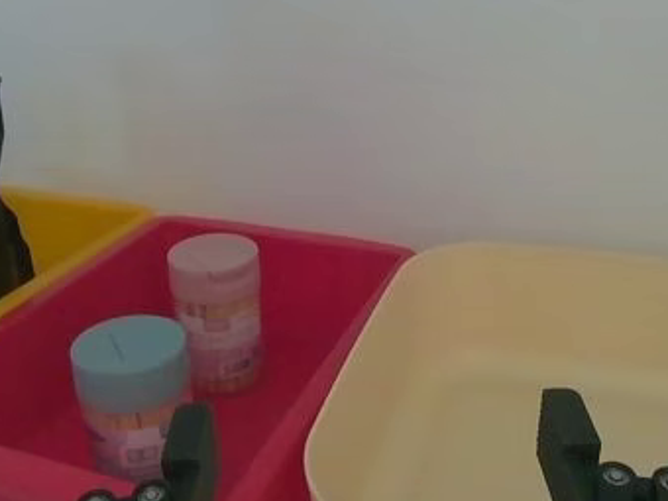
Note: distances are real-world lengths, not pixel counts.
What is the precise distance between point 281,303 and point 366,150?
11.4 cm

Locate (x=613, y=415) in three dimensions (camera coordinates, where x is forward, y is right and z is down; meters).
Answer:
(0.411, 0.151, 0.089)

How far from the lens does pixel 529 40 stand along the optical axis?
44.4 cm

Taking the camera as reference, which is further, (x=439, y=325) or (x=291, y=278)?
(x=291, y=278)

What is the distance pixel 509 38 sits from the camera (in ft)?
1.467

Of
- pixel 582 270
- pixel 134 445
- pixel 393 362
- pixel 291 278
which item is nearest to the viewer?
pixel 134 445

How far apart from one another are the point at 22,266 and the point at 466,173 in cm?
28.9

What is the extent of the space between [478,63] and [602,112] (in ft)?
0.255

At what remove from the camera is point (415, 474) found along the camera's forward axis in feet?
1.232

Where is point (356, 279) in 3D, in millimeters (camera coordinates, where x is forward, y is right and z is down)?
(459, 14, 18)

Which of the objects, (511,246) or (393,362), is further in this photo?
(511,246)

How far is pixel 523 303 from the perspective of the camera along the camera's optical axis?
0.443 m

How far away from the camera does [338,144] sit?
0.509m

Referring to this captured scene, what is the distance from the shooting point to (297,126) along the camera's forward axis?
0.514 meters

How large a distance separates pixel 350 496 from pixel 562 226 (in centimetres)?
23.2

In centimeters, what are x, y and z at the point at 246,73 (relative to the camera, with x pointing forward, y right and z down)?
(51.2, -5.7, -11.7)

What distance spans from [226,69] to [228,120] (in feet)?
0.114

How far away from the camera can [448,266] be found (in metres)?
0.438

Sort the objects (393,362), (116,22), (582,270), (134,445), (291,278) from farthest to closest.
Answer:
1. (116,22)
2. (291,278)
3. (582,270)
4. (393,362)
5. (134,445)

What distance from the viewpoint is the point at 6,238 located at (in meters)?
0.472

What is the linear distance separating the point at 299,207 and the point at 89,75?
179 millimetres

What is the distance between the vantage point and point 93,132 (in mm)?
571

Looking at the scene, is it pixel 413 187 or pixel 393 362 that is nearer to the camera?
pixel 393 362
